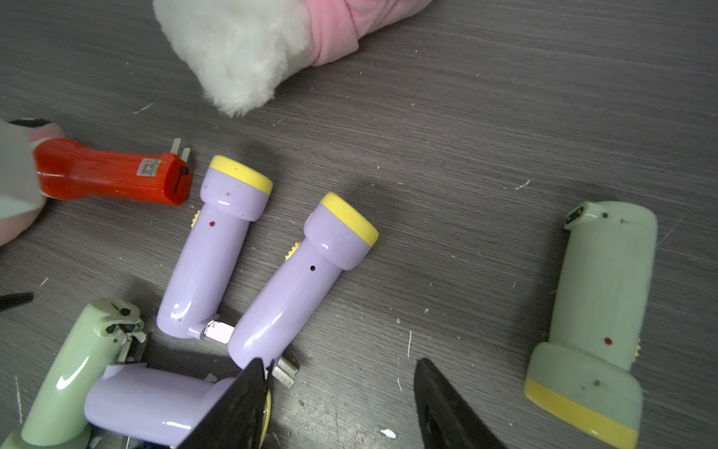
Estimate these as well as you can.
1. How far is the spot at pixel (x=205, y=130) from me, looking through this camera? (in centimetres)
23.5
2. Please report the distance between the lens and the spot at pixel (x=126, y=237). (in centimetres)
22.9
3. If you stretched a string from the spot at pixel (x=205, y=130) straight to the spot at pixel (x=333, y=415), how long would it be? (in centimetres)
24.8
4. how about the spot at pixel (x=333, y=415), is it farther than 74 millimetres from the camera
yes
